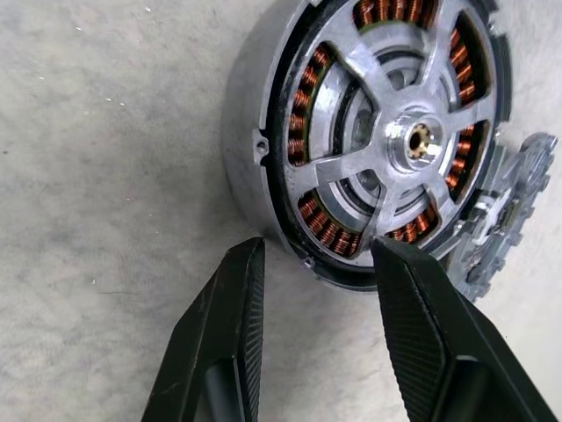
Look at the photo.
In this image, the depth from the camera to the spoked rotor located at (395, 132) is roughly 98 millimeters.
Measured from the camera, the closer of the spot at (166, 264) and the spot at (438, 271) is the spot at (438, 271).
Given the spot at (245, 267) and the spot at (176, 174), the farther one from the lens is the spot at (176, 174).
